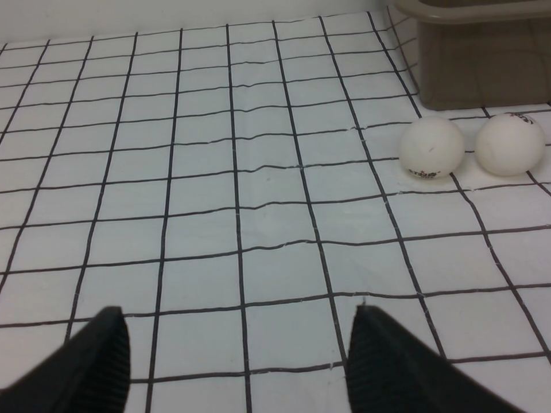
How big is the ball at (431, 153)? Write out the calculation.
Actual size ≈ 3.9 cm
Opposite edges: (430, 177), (434, 116)
Size in the image = √((434 − 430)² + (177 − 116)²) = 61 px
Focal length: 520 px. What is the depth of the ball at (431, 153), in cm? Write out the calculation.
Distance = focal length × actual size / size in the image = 520 × 3.9 / 61 = 33.2 cm
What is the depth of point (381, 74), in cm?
44.9
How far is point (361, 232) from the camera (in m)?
0.315
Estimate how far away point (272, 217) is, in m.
0.331
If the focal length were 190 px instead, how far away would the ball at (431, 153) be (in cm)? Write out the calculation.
Distance = focal length × actual size / size in the image = 190 × 3.9 / 61 = 12.1 cm
